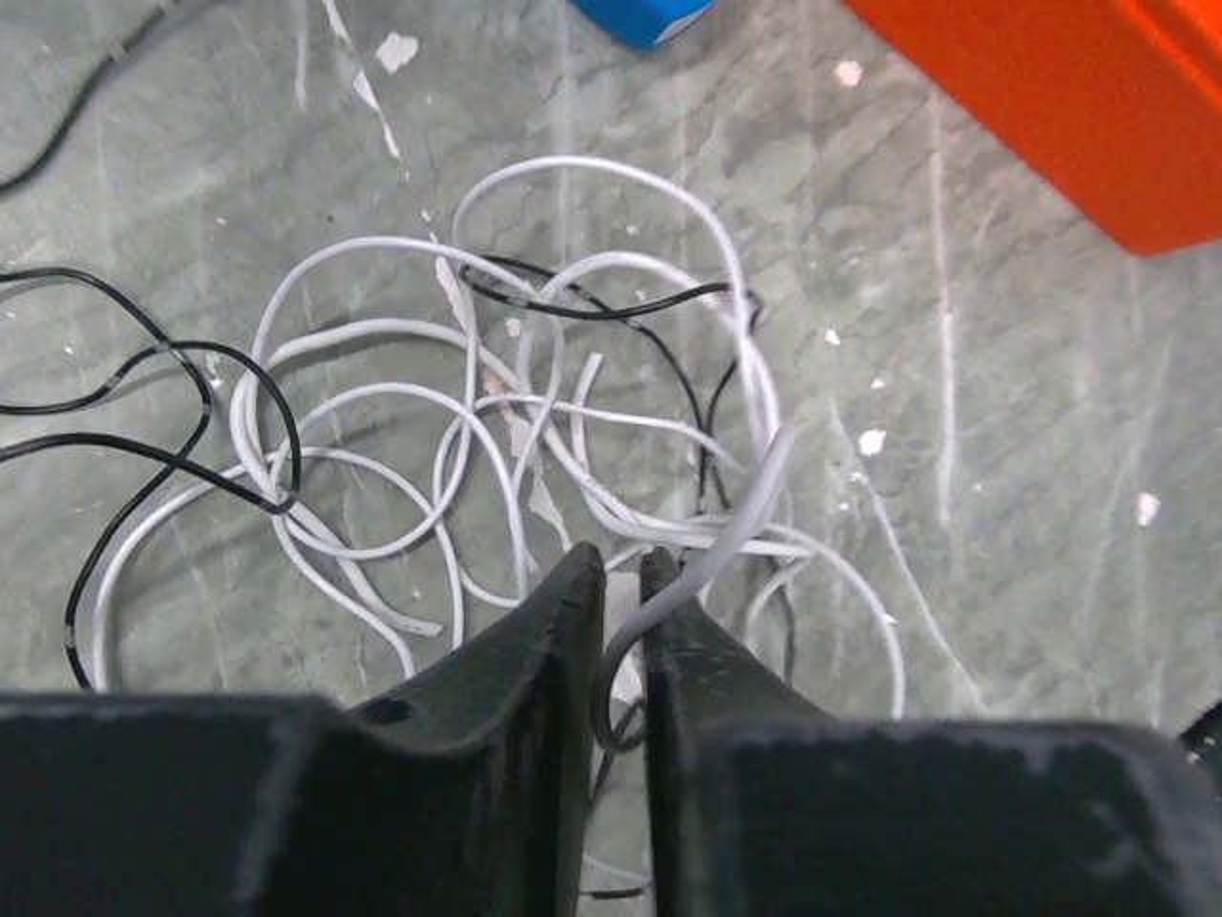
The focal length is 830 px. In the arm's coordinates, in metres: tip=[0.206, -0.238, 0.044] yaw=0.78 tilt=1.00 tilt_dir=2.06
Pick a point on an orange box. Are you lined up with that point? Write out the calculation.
Orange box: at (1211, 115)
Spot straight below the gripper: (562, 550)
Error right in the image ≈ 0.138 m
Error up in the image ≈ 0.103 m
Image right, in the arm's axes = (cos(yaw), sin(yaw)) = (cos(0.78), sin(0.78)) = (0.711, 0.703)
Image up, in the arm's axes = (-sin(yaw), cos(yaw)) = (-0.703, 0.711)
Move = error right * image right + error up * image up = 0.138 * (0.711, 0.703) + 0.103 * (-0.703, 0.711) = (0.026, 0.170) m
New position = tip + move = (0.206, -0.238) + (0.026, 0.170) = (0.232, -0.068) m
Length of the move = sqrt(0.026^2 + 0.170^2) = 0.172 m
Lined up (within 0.02 m)? 0.172 >= 0.02, so no
